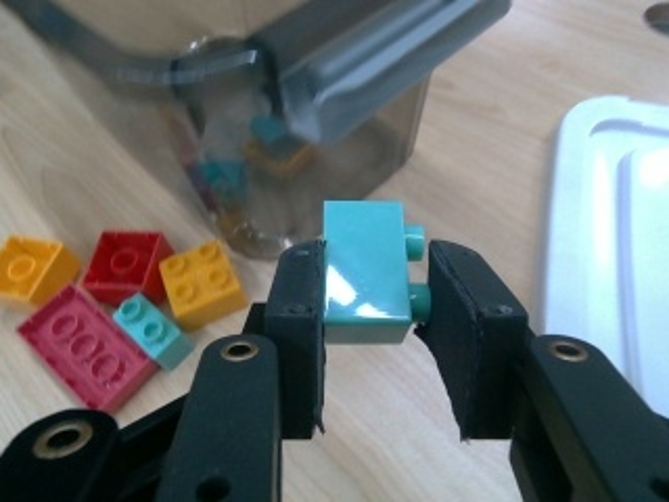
Going straight from the small blue brick seen at 139,318 to the yellow-orange brick seen at 203,287 covers 3.0 centimeters.
Taking its longest dimension, the small blue brick seen at 139,318 measures about 3.6 centimeters.
A grasp on the small blue brick seen at 139,318 requires a jaw opening of about 1.5 centimeters.
The picture puts the yellow-orange brick seen at 203,287 at a depth of 20.7 centimeters.
